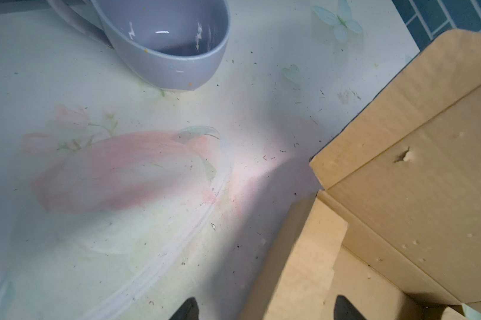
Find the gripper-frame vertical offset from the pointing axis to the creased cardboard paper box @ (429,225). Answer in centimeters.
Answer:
2.4 centimeters down.
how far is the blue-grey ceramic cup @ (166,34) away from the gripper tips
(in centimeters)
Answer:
Roughly 29.8 centimeters.
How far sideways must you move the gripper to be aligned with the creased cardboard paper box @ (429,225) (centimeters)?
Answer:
15.8 centimeters right.
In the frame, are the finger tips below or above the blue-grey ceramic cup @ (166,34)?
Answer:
Below.
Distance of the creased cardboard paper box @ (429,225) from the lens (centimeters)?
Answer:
Roughly 18.8 centimeters.
